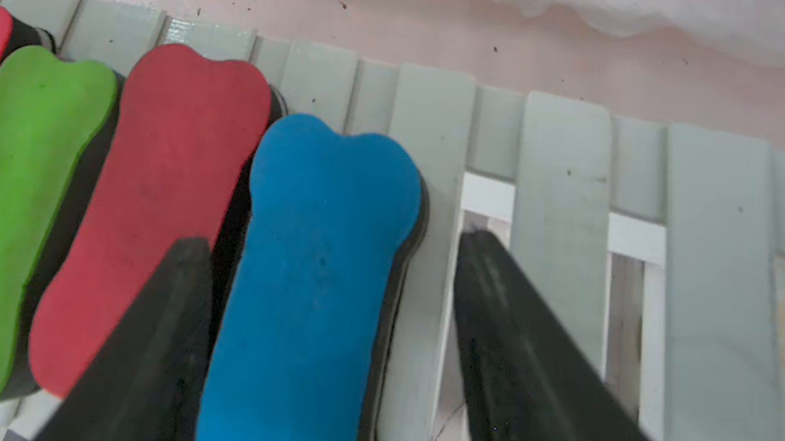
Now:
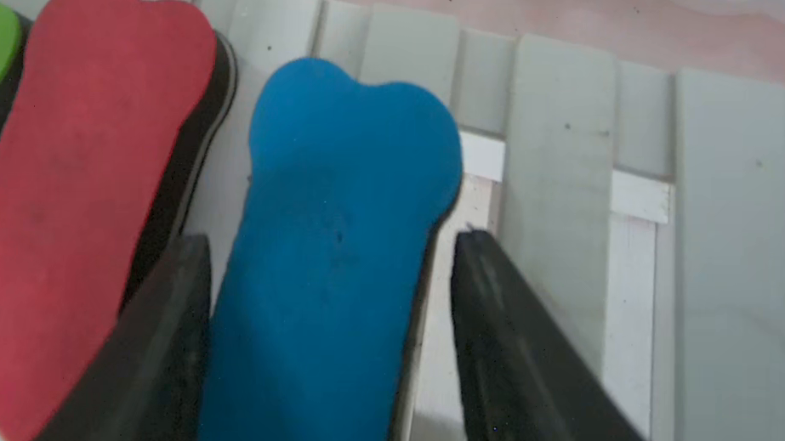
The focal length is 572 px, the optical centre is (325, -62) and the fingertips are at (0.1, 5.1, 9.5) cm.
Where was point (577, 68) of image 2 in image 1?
[578, 121]
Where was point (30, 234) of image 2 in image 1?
[125, 250]
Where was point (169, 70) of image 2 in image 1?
[233, 118]
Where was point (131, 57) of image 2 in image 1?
[203, 107]
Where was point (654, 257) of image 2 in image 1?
[649, 293]
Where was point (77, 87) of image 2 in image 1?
[161, 131]
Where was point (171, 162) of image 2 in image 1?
[235, 194]
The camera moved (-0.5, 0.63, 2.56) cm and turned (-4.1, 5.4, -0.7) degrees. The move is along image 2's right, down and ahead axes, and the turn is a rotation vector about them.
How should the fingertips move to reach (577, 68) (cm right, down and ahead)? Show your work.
Match in image 1: (578, 121)
Lens distortion: small
With the camera's turn undone = (578, 121) rotated by (4.1, -5.4, 0.7) degrees = (510, 74)
Disparity in x = 510 − 577 = -67 px
Pixels from centre = 510 − 325 = 185 px
Depth = (focal length × move right − pixels from centre × move ahead) / disparity = (572 × (-0.5) − 185 × 2.56) / (-67) = (-286 − 473.6) / (-67) = -759.6 / (-67) = 11.3 cm
Right of the camera ≈ 5.0 cm
Down from the camera ≈ 2.4 cm
Offset = (right, down, depth) − fingertips = (5.0, 2.4, 11.3) − (0.1, 5.1, 9.5) = (4.9, -2.7, 1.8) cm
Between the fingers? no
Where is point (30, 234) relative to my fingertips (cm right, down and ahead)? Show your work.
Match in image 1: (125, 250)
Lens distortion: small
With the camera's turn undone = (125, 250) rotated by (4.1, -5.4, 0.7) degrees = (67, 207)
Disparity in x = 67 − 30 = 37 px
Pixels from centre = 67 − 325 = -258 px
Depth = (focal length × move right − pixels from centre × move ahead) / disparity = (572 × (-0.5) − (-258) × 2.56) / 37 = (-286 − (-660.48)) / 37 = 374.48 / 37 = 10.1 cm
Right of the camera ≈ -5.2 cm
Down from the camera ≈ 4.9 cm
Offset = (right, down, depth) − fingertips = (-5.2, 4.9, 10.1) − (0.1, 5.1, 9.5) = (-5.3, -0.2, 0.6) cm
Between the fingers? no
